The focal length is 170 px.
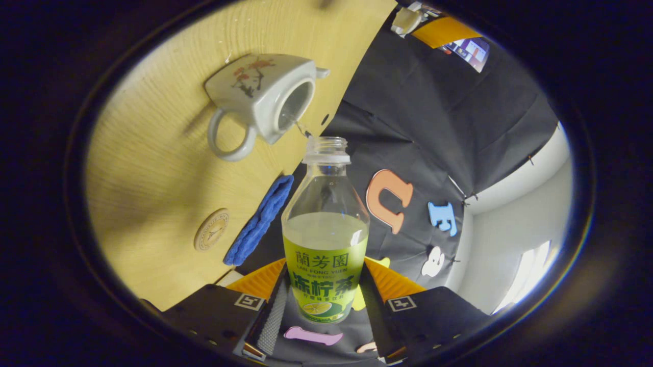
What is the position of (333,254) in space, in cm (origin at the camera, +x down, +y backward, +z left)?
(4.4, -8.8, -0.3)

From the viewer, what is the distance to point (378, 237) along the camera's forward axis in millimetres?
750

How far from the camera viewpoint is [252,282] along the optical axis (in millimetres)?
86

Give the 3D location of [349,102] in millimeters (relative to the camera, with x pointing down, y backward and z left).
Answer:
(-606, -887, -129)

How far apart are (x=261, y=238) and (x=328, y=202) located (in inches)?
22.82

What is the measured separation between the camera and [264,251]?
21.90 inches

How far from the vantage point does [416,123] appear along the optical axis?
868 mm

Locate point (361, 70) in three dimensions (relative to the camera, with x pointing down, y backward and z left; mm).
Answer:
(-759, -686, -184)

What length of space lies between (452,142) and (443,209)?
0.577m

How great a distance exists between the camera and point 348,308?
110 millimetres

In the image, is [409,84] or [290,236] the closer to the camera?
[290,236]

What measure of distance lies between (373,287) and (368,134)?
95.9 centimetres

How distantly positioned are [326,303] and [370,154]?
86.6cm

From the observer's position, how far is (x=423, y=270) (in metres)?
0.796

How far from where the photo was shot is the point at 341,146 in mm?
102

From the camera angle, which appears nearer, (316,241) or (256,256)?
(316,241)

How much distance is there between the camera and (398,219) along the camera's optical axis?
83.4cm

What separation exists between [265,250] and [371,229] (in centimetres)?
49.4

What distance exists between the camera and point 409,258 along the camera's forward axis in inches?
30.83

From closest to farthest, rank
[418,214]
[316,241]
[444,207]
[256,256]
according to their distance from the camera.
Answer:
1. [316,241]
2. [256,256]
3. [418,214]
4. [444,207]

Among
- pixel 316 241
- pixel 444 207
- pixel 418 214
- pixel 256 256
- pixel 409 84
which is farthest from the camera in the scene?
pixel 444 207

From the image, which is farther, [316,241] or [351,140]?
[351,140]

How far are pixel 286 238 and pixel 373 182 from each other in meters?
0.778
